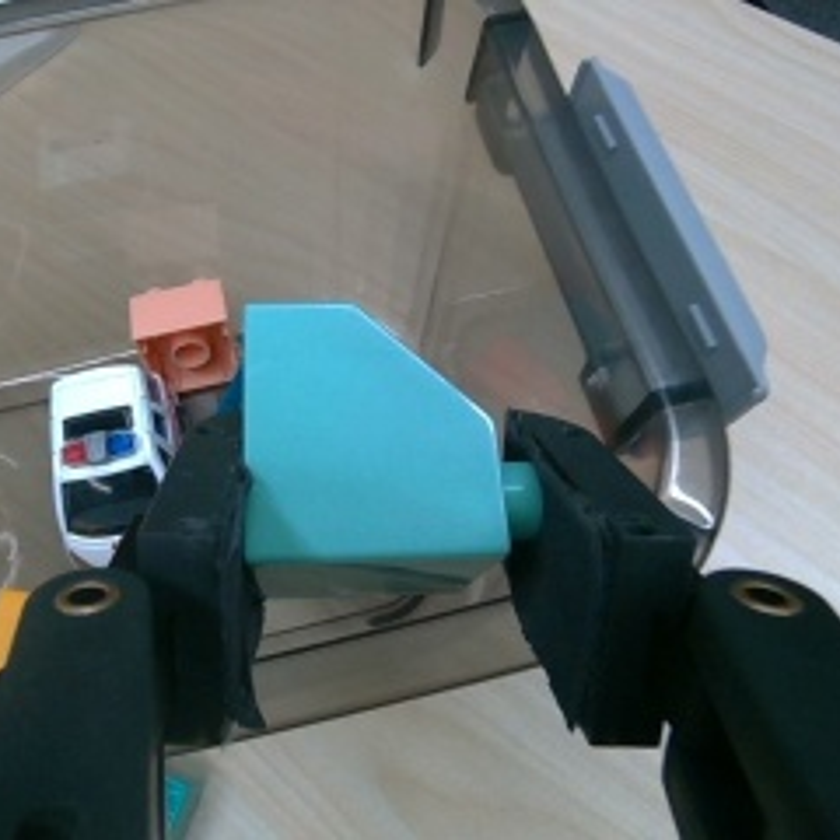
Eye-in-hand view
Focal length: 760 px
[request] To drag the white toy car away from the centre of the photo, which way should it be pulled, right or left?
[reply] Left
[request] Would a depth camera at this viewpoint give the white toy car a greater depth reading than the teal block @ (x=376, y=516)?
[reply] Yes
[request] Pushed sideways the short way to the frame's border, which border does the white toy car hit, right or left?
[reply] Left
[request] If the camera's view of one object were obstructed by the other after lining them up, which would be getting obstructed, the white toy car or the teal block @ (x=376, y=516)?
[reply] The white toy car
